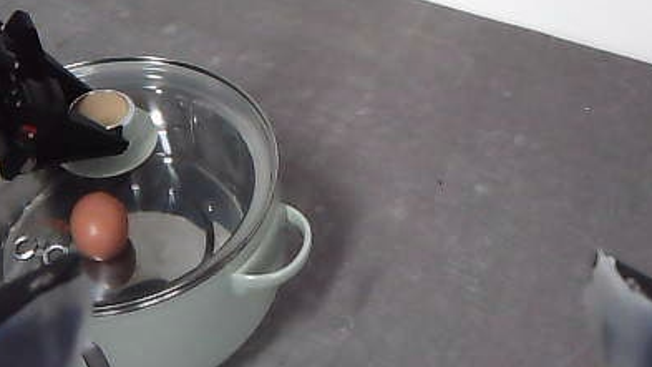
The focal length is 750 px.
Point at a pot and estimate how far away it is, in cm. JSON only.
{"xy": [198, 278], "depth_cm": 47.7}
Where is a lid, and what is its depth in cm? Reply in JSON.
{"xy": [198, 200], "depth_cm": 63.3}
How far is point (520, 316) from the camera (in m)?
0.627
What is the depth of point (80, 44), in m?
0.831
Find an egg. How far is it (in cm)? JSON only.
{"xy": [98, 216], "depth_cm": 51.6}
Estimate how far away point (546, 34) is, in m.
0.902
